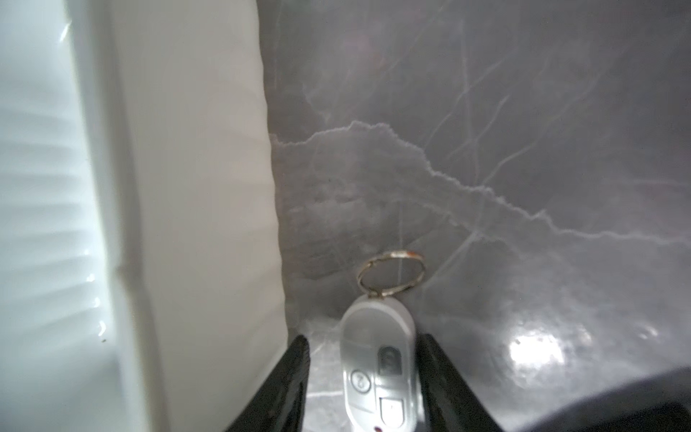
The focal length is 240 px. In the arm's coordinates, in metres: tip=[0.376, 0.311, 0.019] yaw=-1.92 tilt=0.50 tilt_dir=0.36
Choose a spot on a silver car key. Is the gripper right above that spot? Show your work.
Silver car key: pixel (377, 373)
Going straight down, the gripper lands at: (355, 348)
Offset right in the image ≈ 0.011 m
Offset up in the image ≈ -0.003 m
Image right, in the arm's axes = (cos(yaw), sin(yaw)) = (cos(-1.92), sin(-1.92)) = (-0.342, -0.940)
Image up, in the arm's axes = (-sin(yaw), cos(yaw)) = (0.940, -0.342)
Move = offset right × image right + offset up × image up = 0.011 × (-0.342, -0.940) + (-0.003) × (0.940, -0.342) = (-0.007, -0.009) m
Goal = tip + move = (0.376, 0.311) + (-0.007, -0.009) = (0.369, 0.302) m
Distance to move = √((-0.007)² + (-0.009)²) = 0.011 m
Lined up (within 0.02 m)? 0.011 < 0.02, so yes
